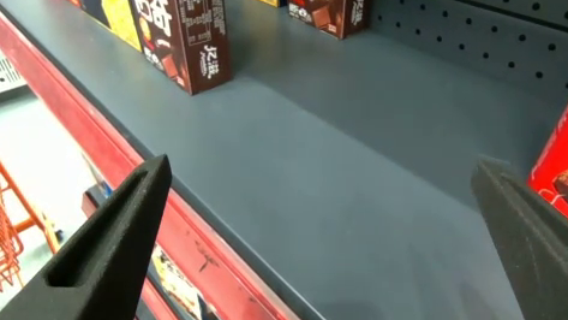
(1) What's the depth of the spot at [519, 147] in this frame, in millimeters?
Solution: 297
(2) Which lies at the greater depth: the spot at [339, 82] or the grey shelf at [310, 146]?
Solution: spot at [339, 82]
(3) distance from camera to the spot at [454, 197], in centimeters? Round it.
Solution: 26
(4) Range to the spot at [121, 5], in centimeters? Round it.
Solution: 42
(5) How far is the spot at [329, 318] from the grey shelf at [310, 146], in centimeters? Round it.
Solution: 14
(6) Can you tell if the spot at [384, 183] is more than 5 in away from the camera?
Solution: yes
